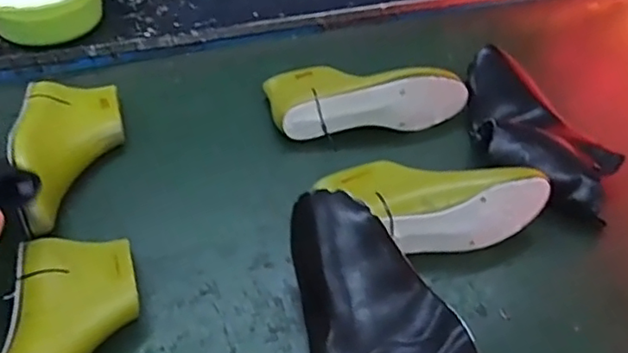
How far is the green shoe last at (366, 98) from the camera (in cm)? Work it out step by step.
Edge pixels: (269, 109), (468, 92)
Real size ≈ 26.9 cm
Size in pixels = √((468 - 269)² + (109 - 92)²) = 200 px
Focal length ≈ 590 px
Depth = focal length × real size / size in pixels = 590 × 26.9 / 200 = 79.4 cm
